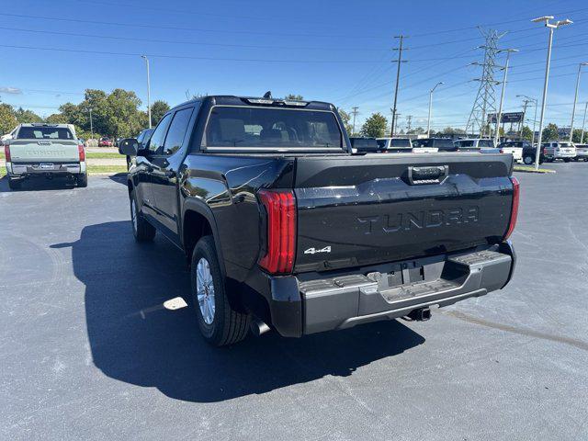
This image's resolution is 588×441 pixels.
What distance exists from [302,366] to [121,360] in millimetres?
1384

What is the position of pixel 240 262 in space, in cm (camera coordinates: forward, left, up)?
(273, 34, -27)

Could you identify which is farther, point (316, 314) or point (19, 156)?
point (19, 156)

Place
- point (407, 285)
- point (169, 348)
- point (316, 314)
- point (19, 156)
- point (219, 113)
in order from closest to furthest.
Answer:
point (316, 314), point (407, 285), point (169, 348), point (219, 113), point (19, 156)

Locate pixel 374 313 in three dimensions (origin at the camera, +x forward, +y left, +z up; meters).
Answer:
(2.62, -0.49, -0.57)

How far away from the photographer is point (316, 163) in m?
2.39

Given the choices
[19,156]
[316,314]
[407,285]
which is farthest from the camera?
[19,156]

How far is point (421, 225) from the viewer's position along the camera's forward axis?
9.23 feet

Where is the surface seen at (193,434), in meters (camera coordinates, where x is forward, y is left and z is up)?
(2.48, 0.58, -1.24)

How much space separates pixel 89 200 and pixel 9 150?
2985mm

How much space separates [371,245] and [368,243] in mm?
34

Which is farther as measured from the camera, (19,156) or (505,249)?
(19,156)

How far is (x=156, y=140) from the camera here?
5359 mm

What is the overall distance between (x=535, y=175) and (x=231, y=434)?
984 inches

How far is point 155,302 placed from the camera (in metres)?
4.40

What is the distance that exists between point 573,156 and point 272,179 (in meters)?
44.2

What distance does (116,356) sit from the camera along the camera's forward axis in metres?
3.32

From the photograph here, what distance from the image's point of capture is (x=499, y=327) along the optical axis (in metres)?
3.94

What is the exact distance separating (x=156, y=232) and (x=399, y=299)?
5.71 meters

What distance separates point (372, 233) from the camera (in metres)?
2.63

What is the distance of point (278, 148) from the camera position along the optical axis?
444 centimetres

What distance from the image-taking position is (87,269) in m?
5.47

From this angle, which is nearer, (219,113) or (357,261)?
(357,261)
